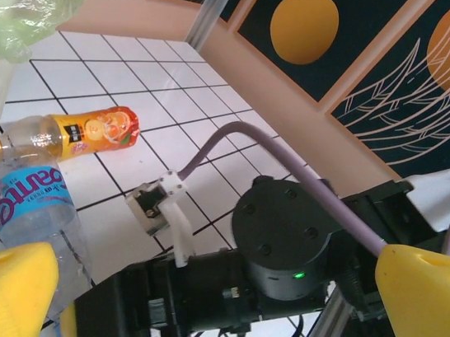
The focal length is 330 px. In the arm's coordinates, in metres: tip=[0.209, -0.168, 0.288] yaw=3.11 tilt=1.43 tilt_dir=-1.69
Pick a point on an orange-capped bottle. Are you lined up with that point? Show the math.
Orange-capped bottle: at (69, 135)
Spot straight below the gripper: below the picture
Error right in the picture ≈ -0.084 m
Error up in the picture ≈ 0.274 m
Picture right, in the arm's axes = (cos(yaw), sin(yaw)) = (cos(3.11), sin(3.11)) = (-1.000, 0.032)
Picture up, in the arm's axes = (-sin(yaw), cos(yaw)) = (-0.032, -1.000)
Move = error right × picture right + error up × picture up = -0.084 × (-1.000, 0.032) + 0.274 × (-0.032, -1.000) = (0.075, -0.277) m
New position = tip + move = (0.209, -0.168) + (0.075, -0.277) = (0.284, -0.445) m
Length of the move = √(0.075² + (-0.277)²) = 0.287 m
Lined up (within 0.02 m)? 0.287 ≥ 0.02, so no
